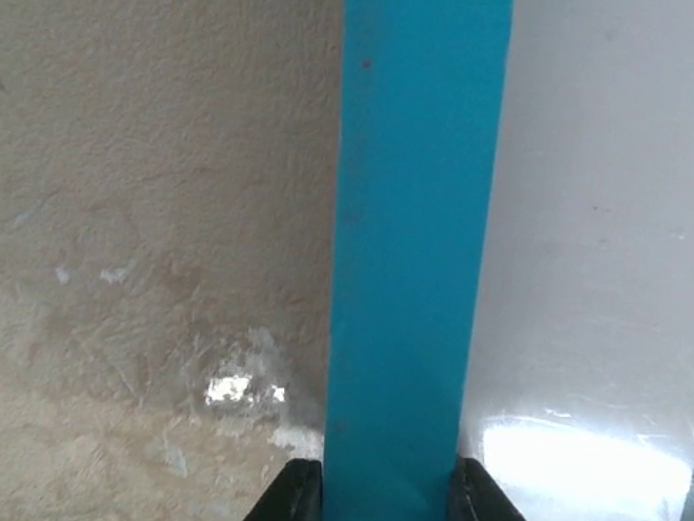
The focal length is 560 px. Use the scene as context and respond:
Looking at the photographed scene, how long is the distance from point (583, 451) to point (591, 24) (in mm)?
77

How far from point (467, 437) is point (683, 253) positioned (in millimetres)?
52

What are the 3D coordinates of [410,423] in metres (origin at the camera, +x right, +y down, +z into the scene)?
(0.010, 0.025, 0.083)

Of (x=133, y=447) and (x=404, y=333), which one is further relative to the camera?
(x=133, y=447)

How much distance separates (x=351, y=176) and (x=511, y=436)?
62mm

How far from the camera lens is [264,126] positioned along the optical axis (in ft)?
0.31

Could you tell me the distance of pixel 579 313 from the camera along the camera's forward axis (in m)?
0.10

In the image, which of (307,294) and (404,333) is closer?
(404,333)

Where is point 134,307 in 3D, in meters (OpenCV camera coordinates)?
(-0.039, 0.009, 0.104)

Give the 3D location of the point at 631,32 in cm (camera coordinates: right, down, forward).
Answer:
(4.5, -3.6, 8.7)

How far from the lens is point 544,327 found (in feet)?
0.33

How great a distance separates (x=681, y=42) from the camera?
8.7 cm

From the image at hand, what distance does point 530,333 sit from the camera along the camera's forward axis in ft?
0.33

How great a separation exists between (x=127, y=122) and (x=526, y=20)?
0.07m

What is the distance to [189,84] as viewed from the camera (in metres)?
0.09

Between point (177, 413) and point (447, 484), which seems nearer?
point (447, 484)

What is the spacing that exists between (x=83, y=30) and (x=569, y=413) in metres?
0.11

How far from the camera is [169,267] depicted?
10.2 cm

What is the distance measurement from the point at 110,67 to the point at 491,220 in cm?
6.8

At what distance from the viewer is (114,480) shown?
115 millimetres

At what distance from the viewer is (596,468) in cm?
10.6
